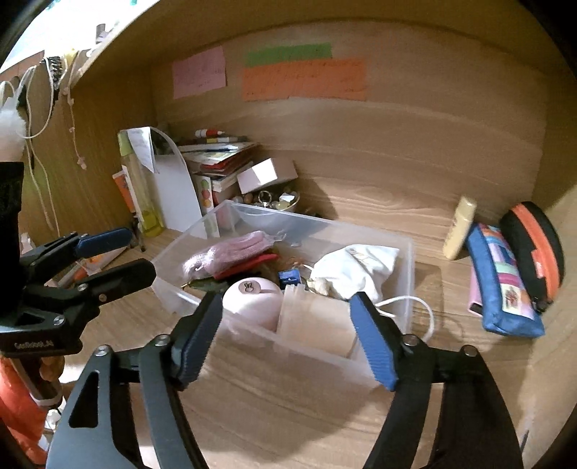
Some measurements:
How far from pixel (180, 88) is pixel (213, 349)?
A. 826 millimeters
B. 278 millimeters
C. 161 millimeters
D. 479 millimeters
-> D
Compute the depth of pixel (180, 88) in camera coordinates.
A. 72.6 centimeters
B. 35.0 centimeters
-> B
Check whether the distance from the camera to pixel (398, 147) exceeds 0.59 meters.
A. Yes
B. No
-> B
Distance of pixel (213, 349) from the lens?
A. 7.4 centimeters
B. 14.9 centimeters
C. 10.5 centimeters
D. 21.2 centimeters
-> D
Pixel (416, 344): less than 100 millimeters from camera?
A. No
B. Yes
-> B
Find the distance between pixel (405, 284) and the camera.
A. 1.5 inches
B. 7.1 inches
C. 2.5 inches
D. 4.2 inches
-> B
